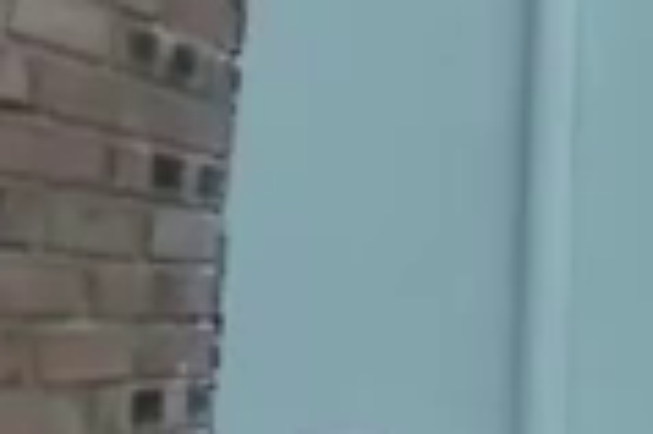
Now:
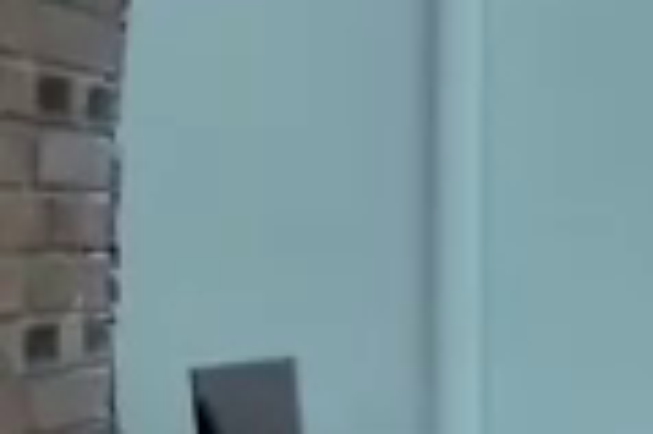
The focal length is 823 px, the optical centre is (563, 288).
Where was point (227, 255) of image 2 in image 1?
[330, 339]
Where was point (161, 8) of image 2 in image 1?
[268, 93]
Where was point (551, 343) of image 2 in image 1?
[634, 426]
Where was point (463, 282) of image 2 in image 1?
[550, 366]
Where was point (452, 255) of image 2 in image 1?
[541, 339]
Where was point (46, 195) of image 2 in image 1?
[157, 267]
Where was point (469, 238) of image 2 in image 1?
[557, 324]
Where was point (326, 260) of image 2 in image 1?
[419, 339]
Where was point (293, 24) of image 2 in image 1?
[393, 114]
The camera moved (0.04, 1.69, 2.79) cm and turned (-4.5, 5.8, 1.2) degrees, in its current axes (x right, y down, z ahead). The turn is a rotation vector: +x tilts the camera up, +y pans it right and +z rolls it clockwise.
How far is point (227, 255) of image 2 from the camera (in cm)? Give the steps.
Match in image 1: (330, 339)
Lens distortion: too large to triangulate
Depth: about 74.9 cm
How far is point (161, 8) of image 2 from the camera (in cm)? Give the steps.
Match in image 1: (268, 93)
Lens distortion: too large to triangulate
Depth: about 75.8 cm
